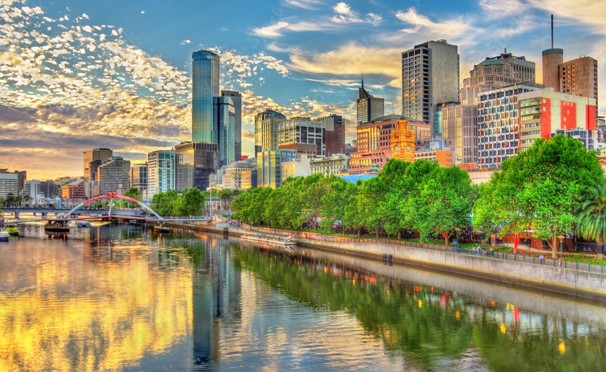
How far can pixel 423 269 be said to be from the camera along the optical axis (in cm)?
6357

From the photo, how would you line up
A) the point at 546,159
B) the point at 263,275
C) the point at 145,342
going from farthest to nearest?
the point at 263,275, the point at 546,159, the point at 145,342

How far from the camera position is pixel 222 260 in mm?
78472

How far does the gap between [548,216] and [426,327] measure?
19083mm

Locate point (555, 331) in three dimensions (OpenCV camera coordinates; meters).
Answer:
(16.49, 9.55, 37.49)

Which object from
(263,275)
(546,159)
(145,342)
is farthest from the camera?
(263,275)

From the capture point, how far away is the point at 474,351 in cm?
3387

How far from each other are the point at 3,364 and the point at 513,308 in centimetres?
3515

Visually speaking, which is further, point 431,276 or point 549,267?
point 431,276

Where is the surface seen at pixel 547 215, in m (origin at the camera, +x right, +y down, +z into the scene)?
(21.82, 2.60, 50.99)

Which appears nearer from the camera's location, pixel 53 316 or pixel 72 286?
pixel 53 316

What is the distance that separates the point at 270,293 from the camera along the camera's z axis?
52.6 metres

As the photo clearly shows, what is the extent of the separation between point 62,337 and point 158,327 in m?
6.18

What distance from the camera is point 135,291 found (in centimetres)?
5230

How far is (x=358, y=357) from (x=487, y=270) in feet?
88.2

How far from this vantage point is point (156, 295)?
50.6 m

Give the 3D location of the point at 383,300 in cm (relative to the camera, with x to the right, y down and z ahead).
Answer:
(678, 977, 4823)

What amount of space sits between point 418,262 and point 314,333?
30.3m

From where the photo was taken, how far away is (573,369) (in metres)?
30.7

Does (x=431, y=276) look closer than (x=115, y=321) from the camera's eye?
No

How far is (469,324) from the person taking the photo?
39948mm

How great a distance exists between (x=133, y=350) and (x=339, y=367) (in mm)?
12374

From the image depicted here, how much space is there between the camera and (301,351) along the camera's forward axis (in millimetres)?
33466
